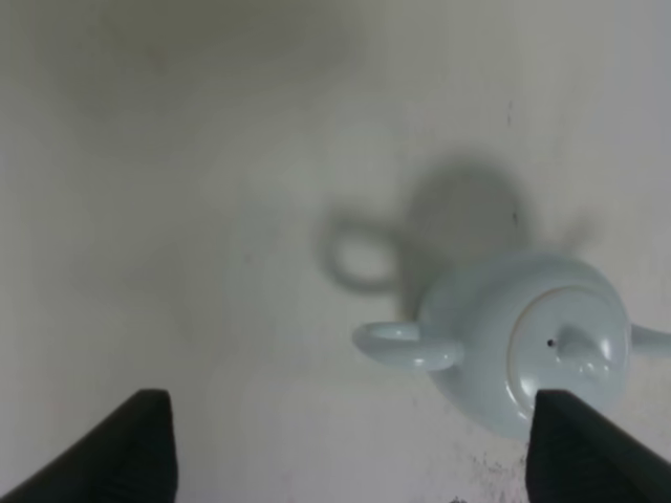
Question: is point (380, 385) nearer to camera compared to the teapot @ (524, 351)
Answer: no

